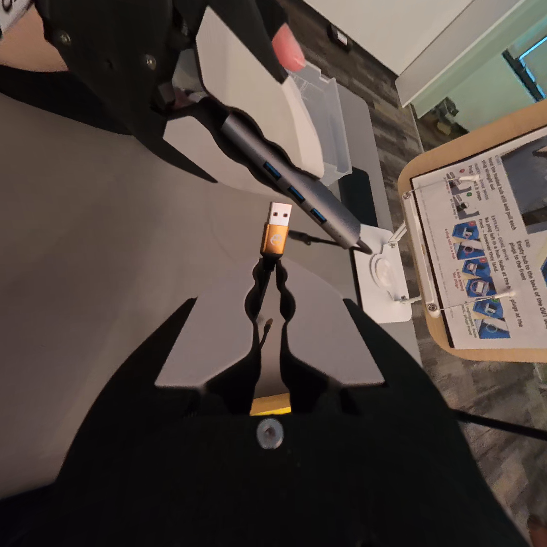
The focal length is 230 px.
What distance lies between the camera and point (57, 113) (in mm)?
287

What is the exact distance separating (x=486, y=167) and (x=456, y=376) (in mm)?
2137

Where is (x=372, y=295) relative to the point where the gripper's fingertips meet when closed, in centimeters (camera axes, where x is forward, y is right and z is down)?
(34.8, 21.5, 5.3)

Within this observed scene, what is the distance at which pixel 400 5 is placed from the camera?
2155 mm

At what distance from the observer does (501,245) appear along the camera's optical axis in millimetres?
319

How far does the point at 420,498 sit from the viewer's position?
41 millimetres

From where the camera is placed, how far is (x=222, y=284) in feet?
0.344

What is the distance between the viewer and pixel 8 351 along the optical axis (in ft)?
0.721

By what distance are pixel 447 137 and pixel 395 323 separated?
4.131 m

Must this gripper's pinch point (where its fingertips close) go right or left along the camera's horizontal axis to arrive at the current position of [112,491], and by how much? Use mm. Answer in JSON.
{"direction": "left", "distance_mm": 28}

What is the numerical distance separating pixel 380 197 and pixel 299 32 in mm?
2360

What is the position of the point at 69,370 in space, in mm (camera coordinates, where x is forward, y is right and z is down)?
(238, -211, 100)

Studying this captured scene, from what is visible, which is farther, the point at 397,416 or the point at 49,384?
the point at 49,384

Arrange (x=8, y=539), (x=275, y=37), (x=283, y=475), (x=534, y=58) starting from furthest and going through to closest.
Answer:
(x=534, y=58) > (x=8, y=539) > (x=275, y=37) > (x=283, y=475)

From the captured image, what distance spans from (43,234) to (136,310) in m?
0.127

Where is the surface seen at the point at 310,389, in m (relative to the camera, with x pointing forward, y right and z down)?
(0.070, 0.011, 0.035)

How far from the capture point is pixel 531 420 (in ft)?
7.559

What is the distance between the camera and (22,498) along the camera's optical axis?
19.9cm

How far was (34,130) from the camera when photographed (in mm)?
272

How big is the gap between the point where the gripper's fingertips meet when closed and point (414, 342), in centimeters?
53.2

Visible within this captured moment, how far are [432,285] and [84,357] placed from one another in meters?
0.466

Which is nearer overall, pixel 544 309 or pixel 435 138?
pixel 544 309

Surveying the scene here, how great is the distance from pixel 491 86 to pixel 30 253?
4.790 m

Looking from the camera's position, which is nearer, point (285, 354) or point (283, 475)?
point (283, 475)

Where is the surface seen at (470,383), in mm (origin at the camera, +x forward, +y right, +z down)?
(1920, 1648, 919)

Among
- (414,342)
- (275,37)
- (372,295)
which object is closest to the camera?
(275,37)

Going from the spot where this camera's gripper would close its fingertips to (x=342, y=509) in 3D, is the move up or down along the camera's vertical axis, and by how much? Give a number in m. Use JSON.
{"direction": "down", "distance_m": 0.048}
